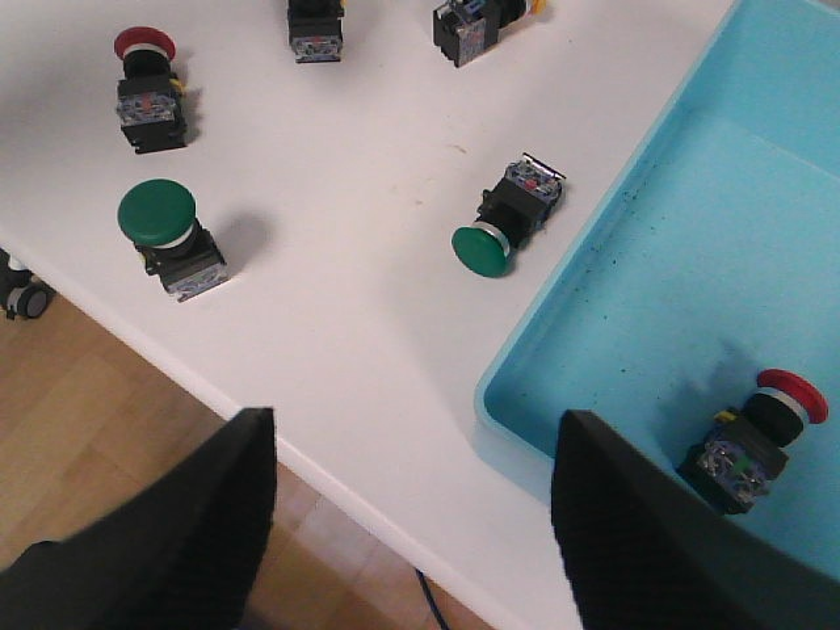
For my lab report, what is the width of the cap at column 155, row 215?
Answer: Around 3.7 centimeters, I'd say.
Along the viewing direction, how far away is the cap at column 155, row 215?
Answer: Around 32.3 centimeters.
